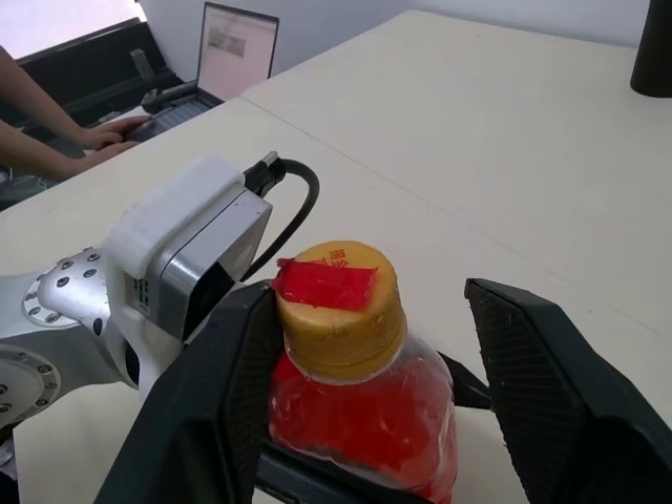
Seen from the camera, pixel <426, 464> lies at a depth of 4.8 inches.
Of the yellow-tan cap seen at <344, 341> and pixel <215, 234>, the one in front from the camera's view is the yellow-tan cap seen at <344, 341>.
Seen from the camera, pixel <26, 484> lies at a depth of 10.7 inches.
